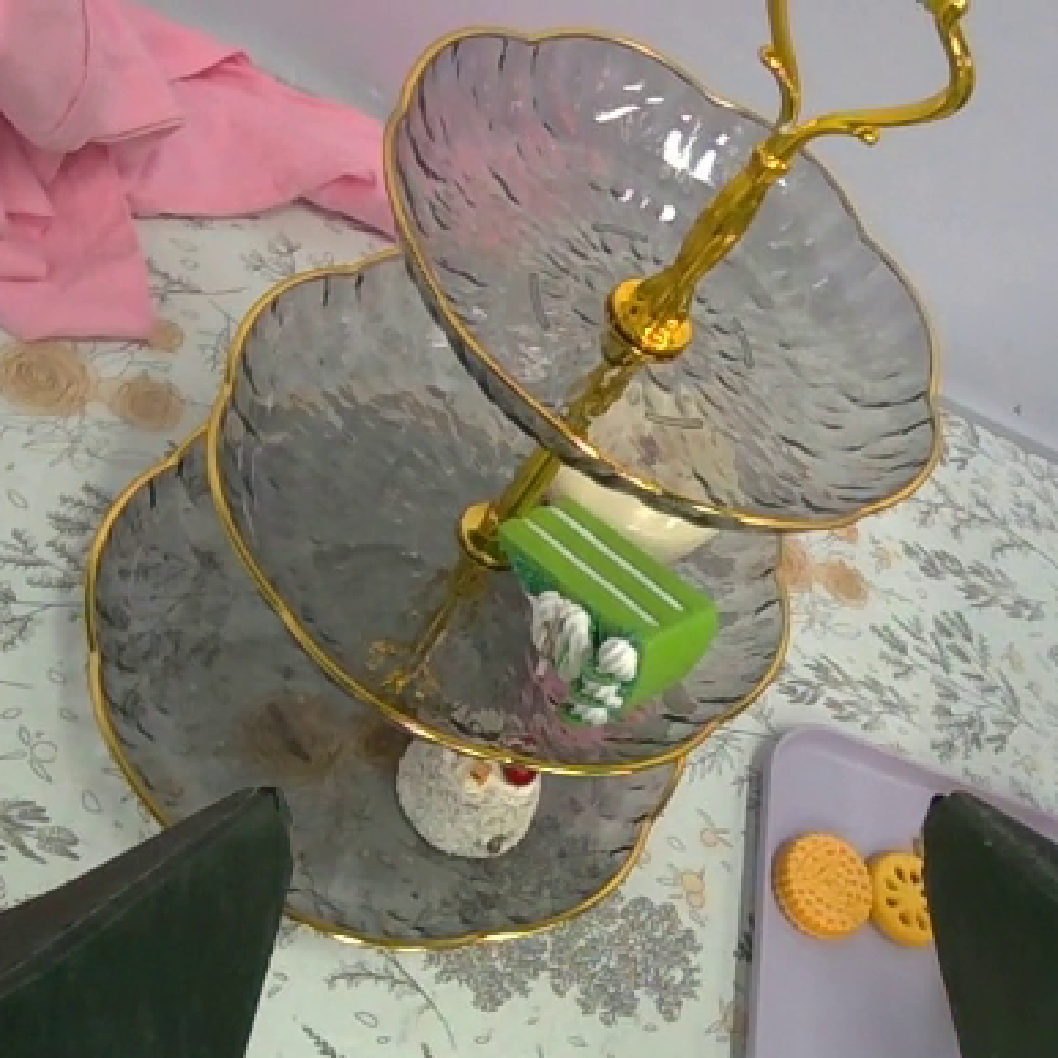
Input: In the camera's frame, what displacement brings the bottom tier at pixel 222,712 to where the green cake at pixel 624,621 is? Give left/right, up/down and forward/back.
Output: right by 151 mm; up by 30 mm; back by 97 mm
Input: Robot gripper fingers open to 30 mm: is the green cake at pixel 624,621 too wide to fit between them?
Output: yes
